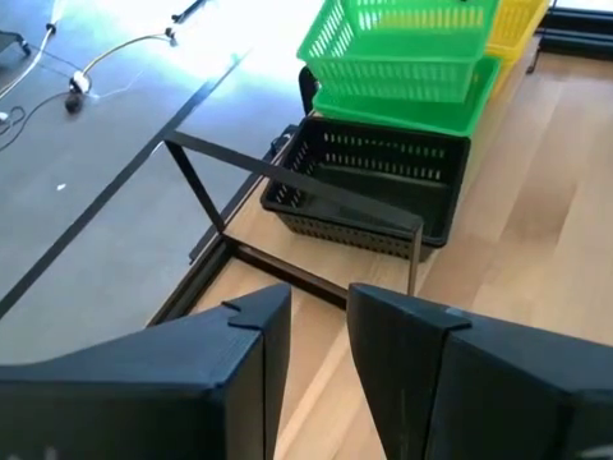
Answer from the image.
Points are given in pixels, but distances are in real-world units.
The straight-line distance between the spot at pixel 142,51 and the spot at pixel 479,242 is 2.38 metres.
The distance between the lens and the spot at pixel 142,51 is 2.27 metres.
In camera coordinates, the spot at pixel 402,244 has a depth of 0.34 metres.
